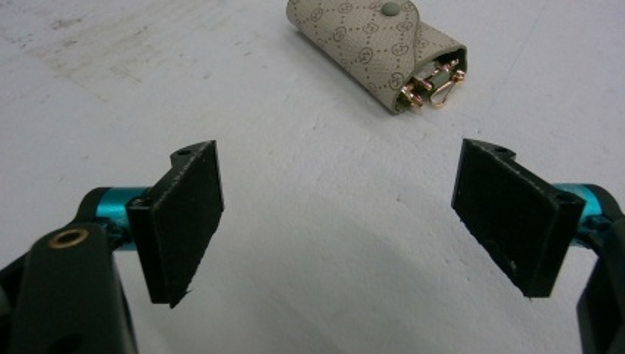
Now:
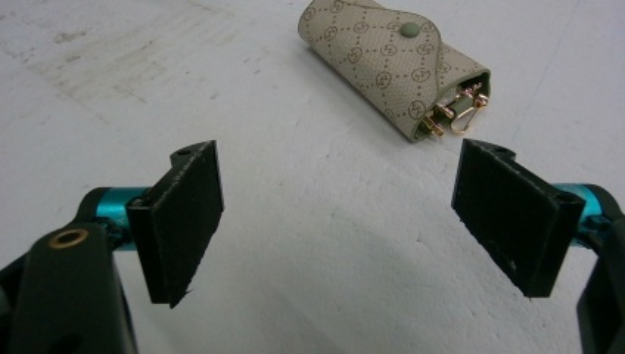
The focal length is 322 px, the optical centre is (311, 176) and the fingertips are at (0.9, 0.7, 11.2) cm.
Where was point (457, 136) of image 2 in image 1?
[436, 109]
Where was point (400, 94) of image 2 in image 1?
[381, 67]
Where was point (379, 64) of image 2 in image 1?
[362, 40]
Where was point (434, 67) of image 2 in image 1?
[412, 42]
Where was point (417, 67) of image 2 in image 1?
[397, 42]
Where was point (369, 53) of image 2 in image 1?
[352, 31]
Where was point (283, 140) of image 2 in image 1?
[273, 114]
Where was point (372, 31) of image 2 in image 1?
[355, 11]
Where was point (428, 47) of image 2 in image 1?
[407, 25]
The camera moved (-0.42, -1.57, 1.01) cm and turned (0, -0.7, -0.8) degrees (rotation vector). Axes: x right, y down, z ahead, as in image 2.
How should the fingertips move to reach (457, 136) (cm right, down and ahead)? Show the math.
Match in image 1: (436, 109)
Lens distortion: small
Corrected for the turn = (436, 109) rotated by (0, 0.7, 0.8) degrees = (441, 110)
Parallax in y = 110 - 136 = -26 px
Pixels from centre = 110 - 176 = -66 px
Depth = (focal length · move down - pixels from centre · move ahead) / parallax = (322 · (-1.57) - (-66) · 1.01) / (-26) = (-505.54 - (-66.66)) / (-26) = -438.88 / (-26) = 16.9 cm
Right of the camera = (x - centre x) · depth / focal length = (457 - 311) · 16.9 / 322 = 7.7 cm
Down from the camera = (y - centre y) · depth / focal length = (136 - 176) · 16.9 / 322 = -2.1 cm
From the fingertips = (right, down, depth) - fingertips = (7.7, -2.1, 16.9) - (0.9, 0.7, 11.2) = (6.8, -2.8, 5.7) cm
Between the fingers? no
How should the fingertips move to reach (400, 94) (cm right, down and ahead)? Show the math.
Match in image 1: (381, 67)
Lens distortion: small
Corrected for the turn = (381, 67) rotated by (0, 0.7, 0.8) degrees = (387, 68)
Parallax in y = 68 - 94 = -26 px
Pixels from centre = 68 - 176 = -108 px
Depth = (focal length · move down - pixels from centre · move ahead) / parallax = (322 · (-1.57) - (-108) · 1.01) / (-26) = (-505.54 - (-109.08)) / (-26) = -396.46 / (-26) = 15.2 cm
Right of the camera = (x - centre x) · depth / focal length = (400 - 311) · 15.2 / 322 = 4.2 cm
Down from the camera = (y - centre y) · depth / focal length = (94 - 176) · 15.2 / 322 = -3.9 cm
From the fingertips = (right, down, depth) - fingertips = (4.2, -3.9, 15.2) - (0.9, 0.7, 11.2) = (3.3, -4.6, 4.0) cm
Between the fingers? no
